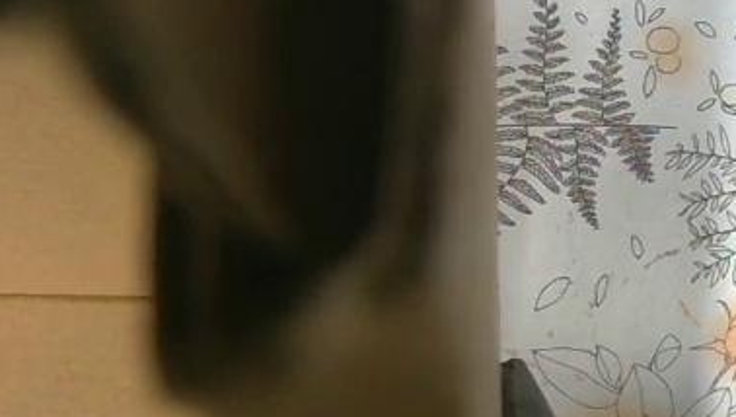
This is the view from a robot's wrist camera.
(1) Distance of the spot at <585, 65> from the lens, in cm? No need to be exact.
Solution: 23 centimetres
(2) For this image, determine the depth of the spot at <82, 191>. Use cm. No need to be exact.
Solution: 21 centimetres
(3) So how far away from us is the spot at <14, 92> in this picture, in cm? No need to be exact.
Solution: 20 centimetres
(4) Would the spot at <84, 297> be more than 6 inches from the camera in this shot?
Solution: yes
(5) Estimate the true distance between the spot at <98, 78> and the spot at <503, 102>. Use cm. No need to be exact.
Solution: 10 centimetres
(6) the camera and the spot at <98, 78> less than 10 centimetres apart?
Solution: no
